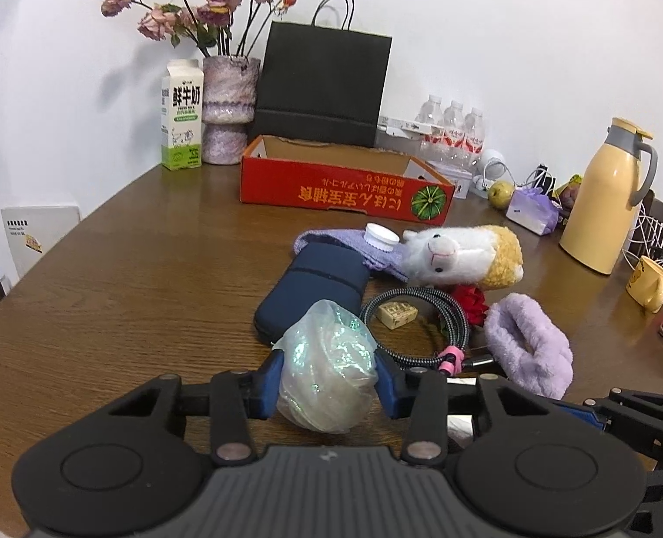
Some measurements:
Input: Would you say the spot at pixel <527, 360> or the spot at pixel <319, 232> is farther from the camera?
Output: The spot at pixel <319, 232>
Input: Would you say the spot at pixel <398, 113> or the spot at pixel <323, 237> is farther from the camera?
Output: The spot at pixel <398, 113>
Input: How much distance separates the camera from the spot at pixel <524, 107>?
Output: About 721 mm
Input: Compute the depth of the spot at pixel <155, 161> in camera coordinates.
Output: About 727 mm
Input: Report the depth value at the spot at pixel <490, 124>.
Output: About 750 mm
